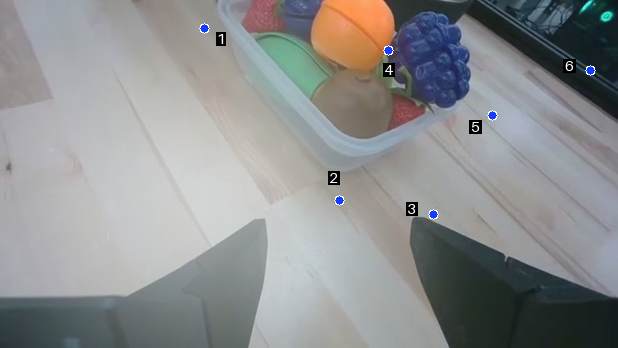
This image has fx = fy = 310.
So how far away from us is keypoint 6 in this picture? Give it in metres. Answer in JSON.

{"value_m": 0.371}

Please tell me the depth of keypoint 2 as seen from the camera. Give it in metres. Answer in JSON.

{"value_m": 0.218}

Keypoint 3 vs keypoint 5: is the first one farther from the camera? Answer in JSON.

{"value": false}

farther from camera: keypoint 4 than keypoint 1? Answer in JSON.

{"value": false}

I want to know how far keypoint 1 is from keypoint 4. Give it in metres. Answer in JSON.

{"value_m": 0.186}

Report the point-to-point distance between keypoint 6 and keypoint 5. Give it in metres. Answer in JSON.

{"value_m": 0.175}

